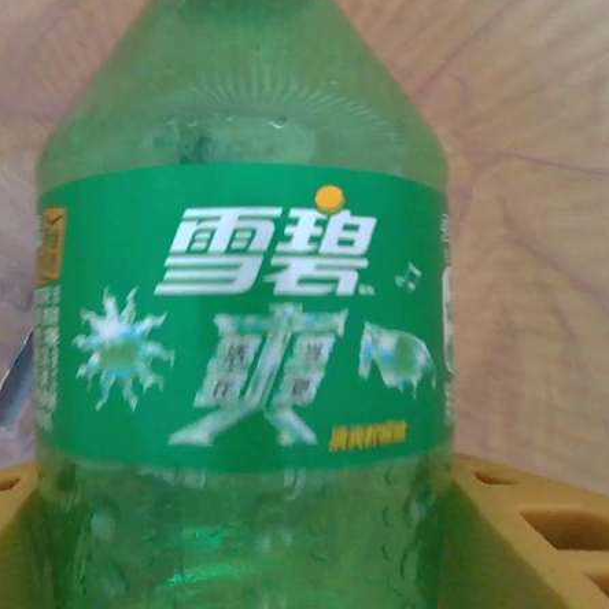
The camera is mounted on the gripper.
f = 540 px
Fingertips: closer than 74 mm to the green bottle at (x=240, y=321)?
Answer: yes
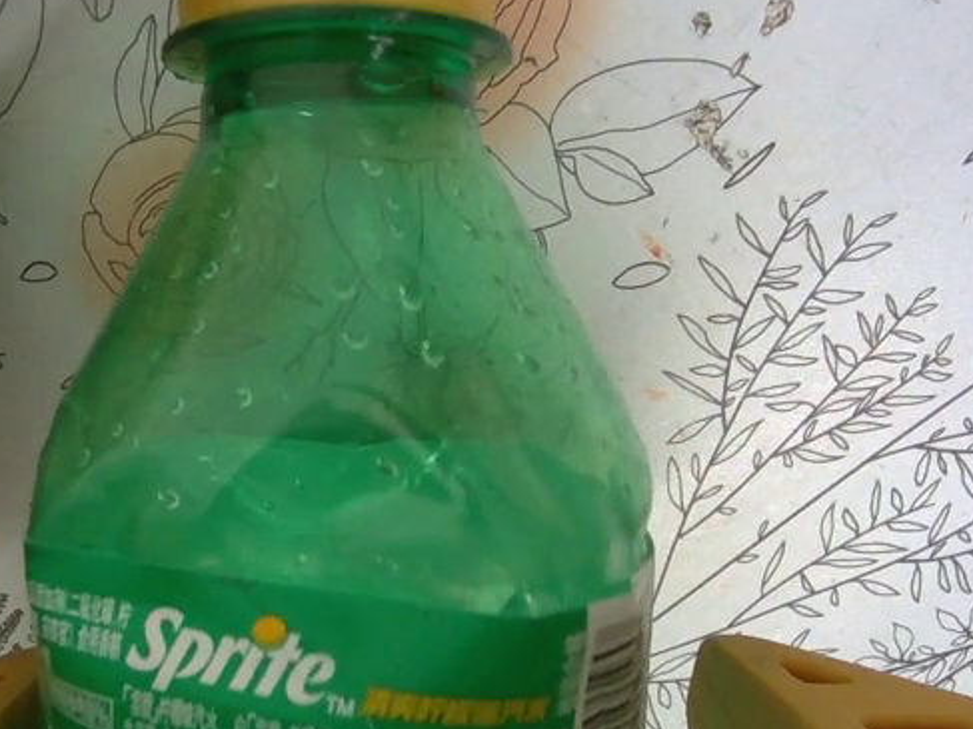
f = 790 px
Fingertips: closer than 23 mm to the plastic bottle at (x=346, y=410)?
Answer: no
